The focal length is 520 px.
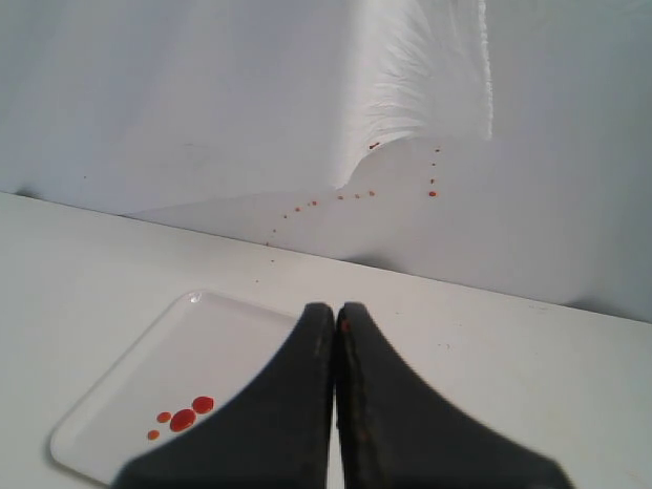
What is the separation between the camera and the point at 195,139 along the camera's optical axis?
0.717 metres

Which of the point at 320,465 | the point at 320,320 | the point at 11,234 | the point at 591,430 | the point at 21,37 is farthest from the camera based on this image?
the point at 11,234

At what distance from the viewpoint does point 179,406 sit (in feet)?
1.815

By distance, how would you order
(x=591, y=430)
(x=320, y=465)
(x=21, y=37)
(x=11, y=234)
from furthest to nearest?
(x=11, y=234), (x=21, y=37), (x=591, y=430), (x=320, y=465)

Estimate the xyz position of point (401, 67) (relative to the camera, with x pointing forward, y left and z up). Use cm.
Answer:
(57.7, -8.5, 20.0)

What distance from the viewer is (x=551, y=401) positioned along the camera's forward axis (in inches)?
23.59

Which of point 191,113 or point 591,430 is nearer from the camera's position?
point 591,430

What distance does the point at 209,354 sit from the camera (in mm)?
616

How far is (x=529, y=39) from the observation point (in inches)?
21.86

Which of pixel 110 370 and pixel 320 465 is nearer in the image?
pixel 320 465

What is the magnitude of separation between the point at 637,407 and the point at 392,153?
412 mm

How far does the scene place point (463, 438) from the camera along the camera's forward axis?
0.211 ft

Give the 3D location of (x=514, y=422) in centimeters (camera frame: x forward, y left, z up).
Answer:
(57.2, -20.4, -19.2)

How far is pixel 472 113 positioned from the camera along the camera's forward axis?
602 millimetres

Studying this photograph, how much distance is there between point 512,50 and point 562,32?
0.167 feet

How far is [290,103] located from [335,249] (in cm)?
25.1

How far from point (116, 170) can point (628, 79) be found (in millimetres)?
687

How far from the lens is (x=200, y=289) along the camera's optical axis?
711 millimetres

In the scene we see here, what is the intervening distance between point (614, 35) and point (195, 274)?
1.935 ft

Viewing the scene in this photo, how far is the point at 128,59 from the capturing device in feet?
2.194

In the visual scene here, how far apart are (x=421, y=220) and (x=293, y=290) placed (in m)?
0.204

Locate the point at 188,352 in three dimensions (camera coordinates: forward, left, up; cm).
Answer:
(61.6, 16.1, -12.6)

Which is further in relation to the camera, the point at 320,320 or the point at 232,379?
the point at 232,379
